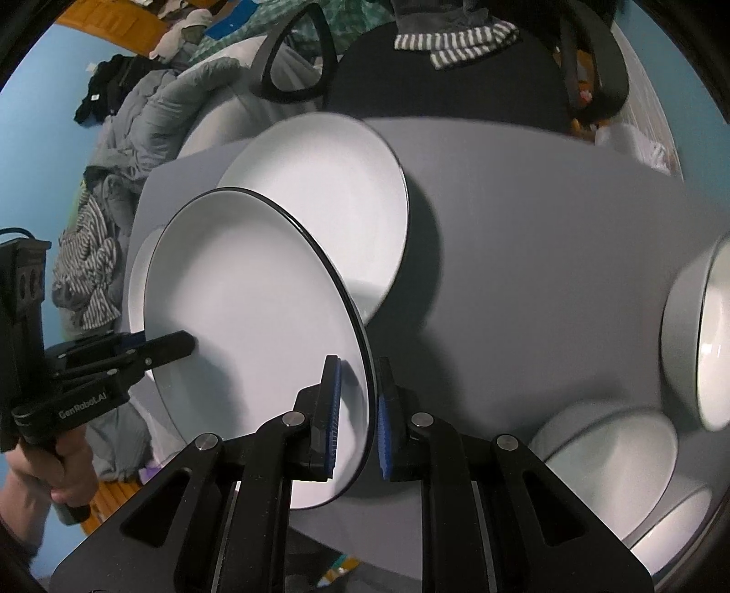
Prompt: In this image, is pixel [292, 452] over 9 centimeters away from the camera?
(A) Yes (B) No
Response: B

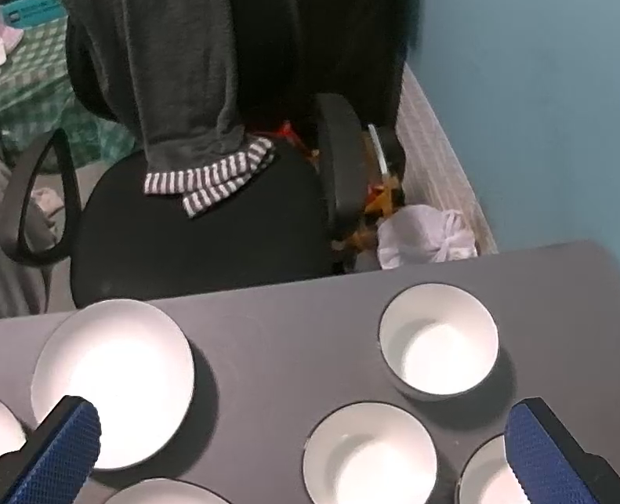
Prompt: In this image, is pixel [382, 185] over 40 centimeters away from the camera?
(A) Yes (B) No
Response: A

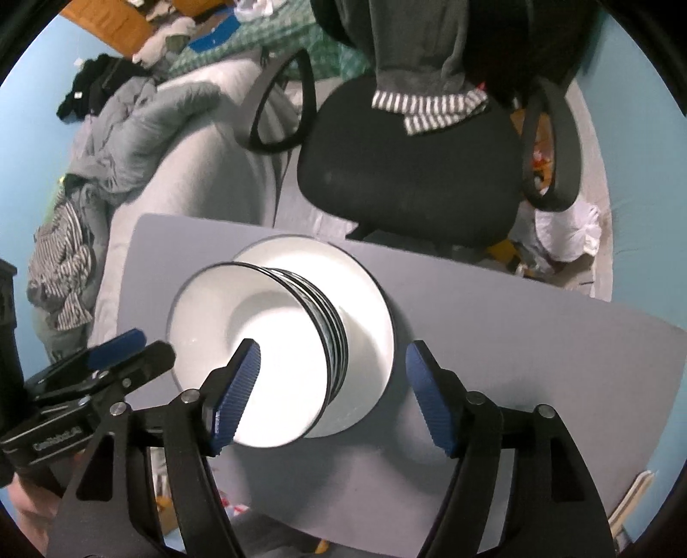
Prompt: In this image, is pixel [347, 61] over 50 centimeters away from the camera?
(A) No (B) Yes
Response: B

